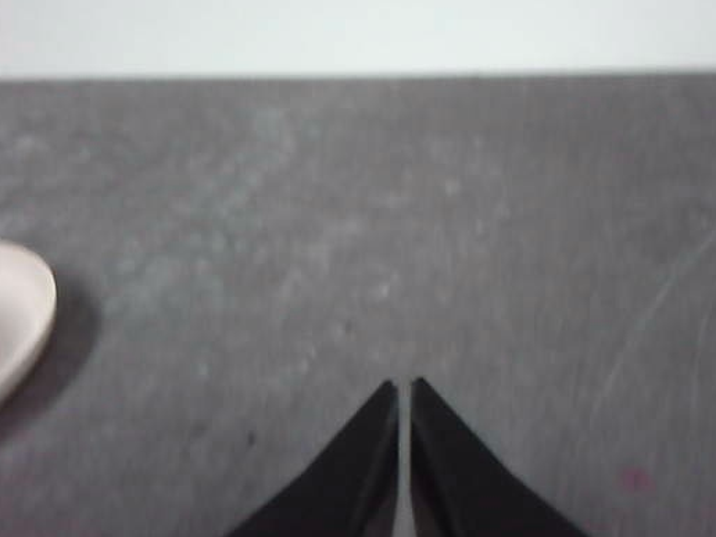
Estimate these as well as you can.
What is the range offset of point x=472, y=45 behind point x=154, y=143?

Something like 8.9 cm.

What is the Euclidean distance between point x=82, y=100 and point x=472, y=45?

Looks like 43.5 cm.

distance point x=154, y=143 and point x=612, y=317

That's roughly 43.7 cm.

Estimate the real-world distance between point x=479, y=54 and point x=705, y=522.

My estimate is 56.2 cm.

